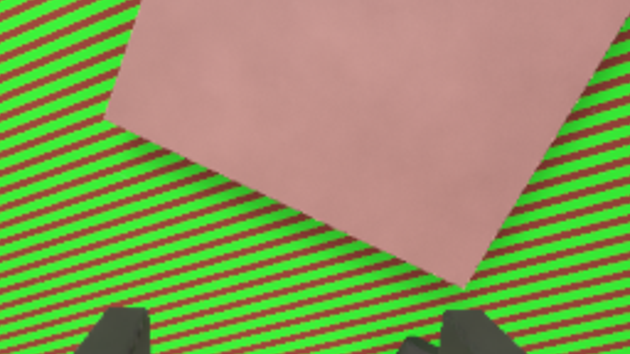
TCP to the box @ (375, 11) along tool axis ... 153 mm
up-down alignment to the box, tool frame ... 79 mm up
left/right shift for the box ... 44 mm to the right
